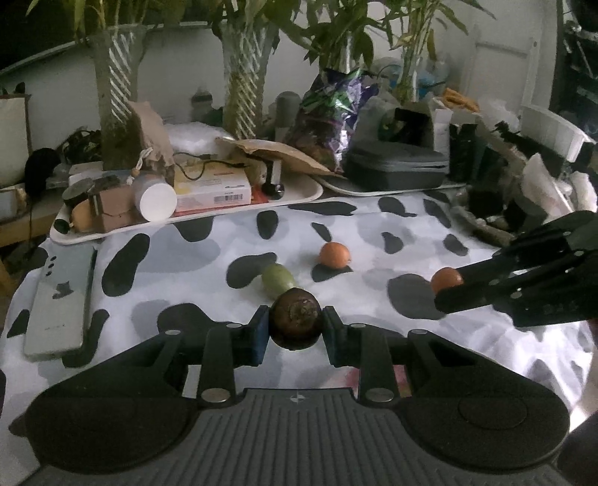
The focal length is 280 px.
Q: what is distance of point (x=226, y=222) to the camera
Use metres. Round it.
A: It's 0.32 metres away.
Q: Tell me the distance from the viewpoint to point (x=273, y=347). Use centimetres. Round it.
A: Depth: 21 centimetres.
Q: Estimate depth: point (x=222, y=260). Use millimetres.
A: The camera is 281 millimetres from point (x=222, y=260).
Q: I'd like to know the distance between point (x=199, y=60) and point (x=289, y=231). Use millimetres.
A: Estimated: 797 millimetres.
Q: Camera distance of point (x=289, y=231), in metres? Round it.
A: It's about 0.33 metres away.
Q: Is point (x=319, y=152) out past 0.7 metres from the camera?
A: No.
